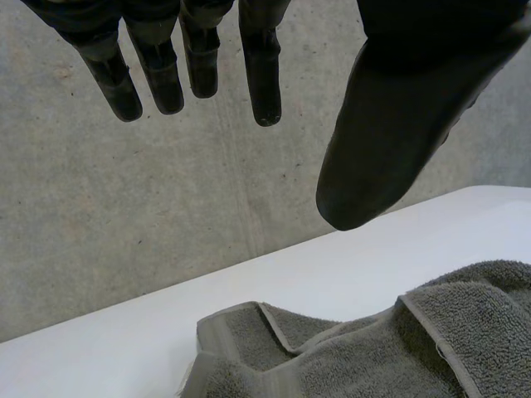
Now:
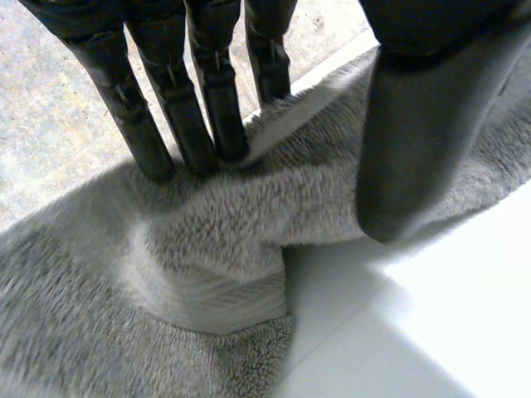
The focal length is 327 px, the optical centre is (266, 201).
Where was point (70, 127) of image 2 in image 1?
[69, 225]
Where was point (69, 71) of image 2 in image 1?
[92, 177]
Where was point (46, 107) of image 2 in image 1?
[56, 201]
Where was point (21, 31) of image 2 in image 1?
[68, 135]
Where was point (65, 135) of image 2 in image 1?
[60, 230]
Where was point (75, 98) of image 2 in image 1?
[86, 201]
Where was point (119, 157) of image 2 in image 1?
[102, 264]
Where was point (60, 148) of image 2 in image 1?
[50, 240]
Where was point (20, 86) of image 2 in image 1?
[42, 178]
